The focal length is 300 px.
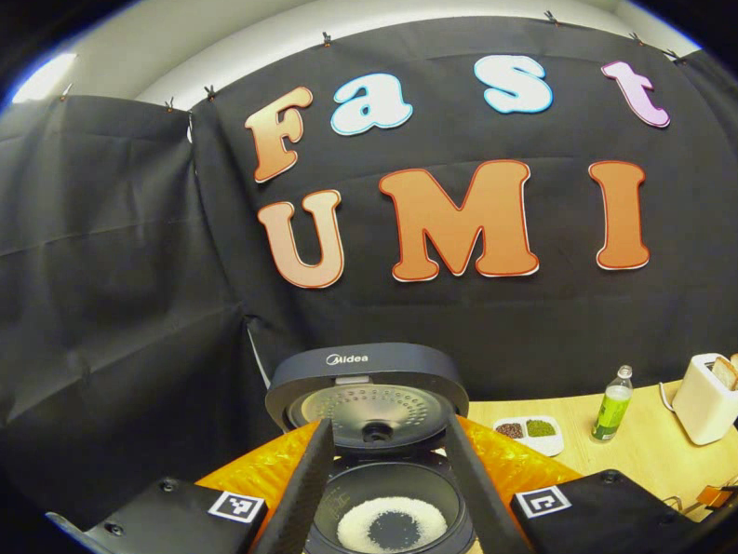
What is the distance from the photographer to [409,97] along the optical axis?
666 millimetres

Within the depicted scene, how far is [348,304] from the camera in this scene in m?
0.882

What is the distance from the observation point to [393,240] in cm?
77.0

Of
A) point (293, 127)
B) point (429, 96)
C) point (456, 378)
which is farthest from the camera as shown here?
point (293, 127)

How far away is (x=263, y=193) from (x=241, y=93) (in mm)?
546

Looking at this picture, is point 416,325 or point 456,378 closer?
point 456,378

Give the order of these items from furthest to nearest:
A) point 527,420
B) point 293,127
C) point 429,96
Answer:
1. point 293,127
2. point 429,96
3. point 527,420

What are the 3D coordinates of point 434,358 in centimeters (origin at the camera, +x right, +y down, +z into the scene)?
(6.1, 8.7, 26.5)

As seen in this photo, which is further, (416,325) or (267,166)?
(267,166)

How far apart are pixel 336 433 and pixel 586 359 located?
2.132 feet

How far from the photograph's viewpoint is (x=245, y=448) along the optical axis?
0.977m

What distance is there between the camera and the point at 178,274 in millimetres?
874

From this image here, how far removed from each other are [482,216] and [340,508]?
2.405 ft

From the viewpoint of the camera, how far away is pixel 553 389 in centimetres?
64.2

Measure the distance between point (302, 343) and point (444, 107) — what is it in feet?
3.352

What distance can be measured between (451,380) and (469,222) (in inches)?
20.44

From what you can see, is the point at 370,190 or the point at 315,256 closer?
the point at 370,190

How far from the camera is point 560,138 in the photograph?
53.6 cm

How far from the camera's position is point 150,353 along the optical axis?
27.08 inches

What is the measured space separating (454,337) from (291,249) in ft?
1.917

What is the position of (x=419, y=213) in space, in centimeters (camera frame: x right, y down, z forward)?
(12.4, -18.0, 71.7)

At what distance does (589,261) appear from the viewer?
56.4 cm

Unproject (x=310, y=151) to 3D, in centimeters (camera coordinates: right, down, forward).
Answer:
(-18.2, -43.9, 82.8)
